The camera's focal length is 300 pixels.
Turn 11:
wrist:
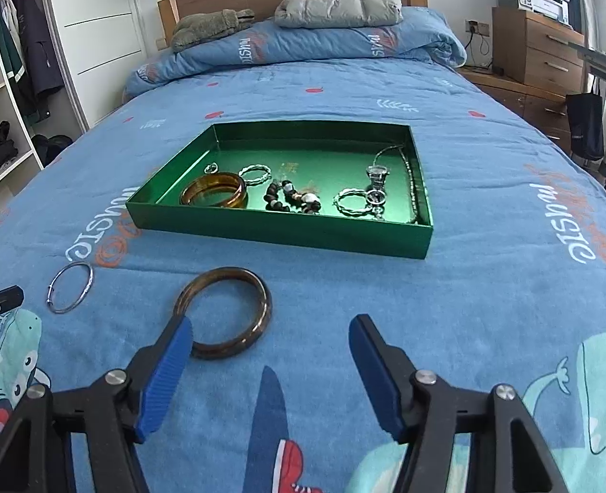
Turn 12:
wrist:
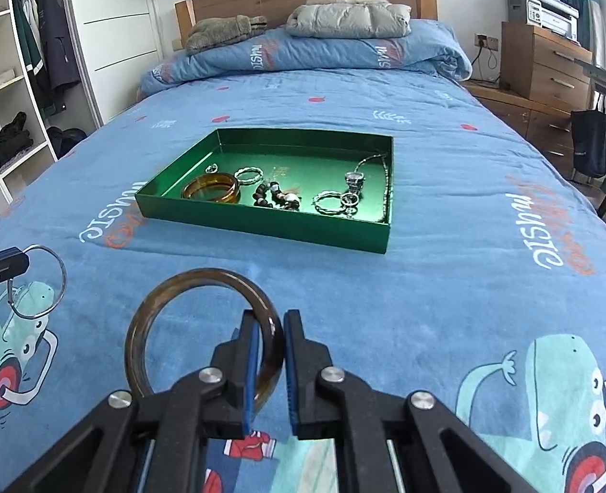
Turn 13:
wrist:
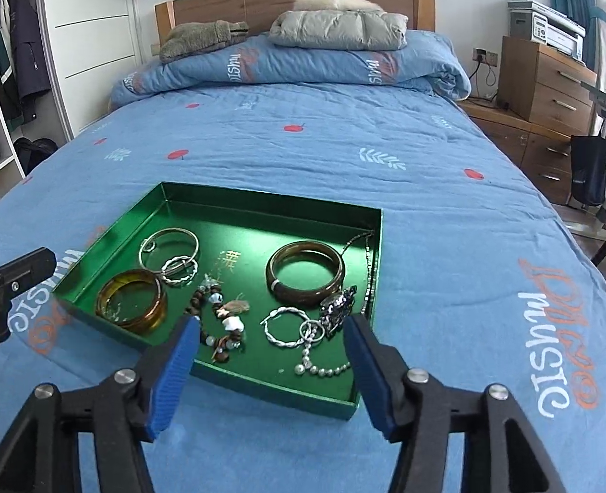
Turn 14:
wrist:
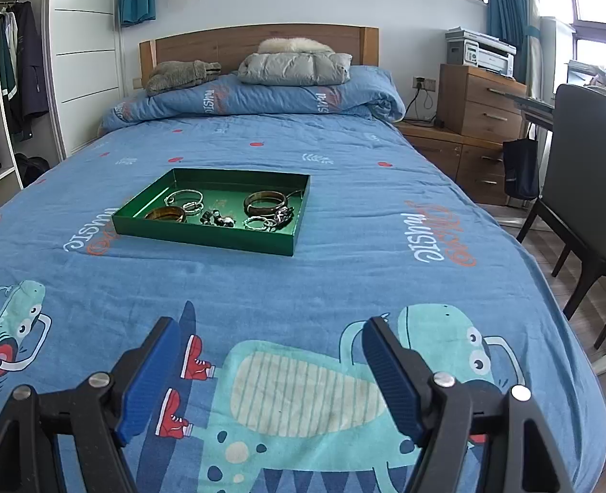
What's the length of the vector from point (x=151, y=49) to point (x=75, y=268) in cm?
roughly 187.2 cm
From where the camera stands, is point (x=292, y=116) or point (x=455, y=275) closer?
point (x=455, y=275)
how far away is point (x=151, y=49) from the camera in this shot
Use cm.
roughly 145.6 cm
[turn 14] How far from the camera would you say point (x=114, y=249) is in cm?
roughly 38.5 cm
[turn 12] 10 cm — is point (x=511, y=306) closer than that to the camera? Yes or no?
no
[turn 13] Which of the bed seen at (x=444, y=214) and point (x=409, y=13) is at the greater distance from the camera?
point (x=409, y=13)
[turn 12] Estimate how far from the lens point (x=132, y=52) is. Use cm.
roughly 129.5 cm
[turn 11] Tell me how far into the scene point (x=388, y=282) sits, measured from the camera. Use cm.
roughly 21.9 cm
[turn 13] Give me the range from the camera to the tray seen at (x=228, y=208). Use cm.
roughly 37.0 cm
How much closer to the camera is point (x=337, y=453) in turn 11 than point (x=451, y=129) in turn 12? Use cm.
38.9 cm
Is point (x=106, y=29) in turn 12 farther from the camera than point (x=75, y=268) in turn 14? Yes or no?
yes
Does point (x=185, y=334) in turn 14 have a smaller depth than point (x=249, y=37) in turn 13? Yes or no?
yes
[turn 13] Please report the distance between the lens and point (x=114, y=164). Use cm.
roughly 52.3 cm
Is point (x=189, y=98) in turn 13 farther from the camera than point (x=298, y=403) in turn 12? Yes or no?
yes
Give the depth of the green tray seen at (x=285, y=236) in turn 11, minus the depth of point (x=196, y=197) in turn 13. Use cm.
-12.2 cm
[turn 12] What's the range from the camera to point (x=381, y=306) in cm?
roughly 23.1 cm
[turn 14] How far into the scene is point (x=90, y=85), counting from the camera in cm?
roughly 128.9 cm
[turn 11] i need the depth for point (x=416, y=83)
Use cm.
roughly 69.8 cm
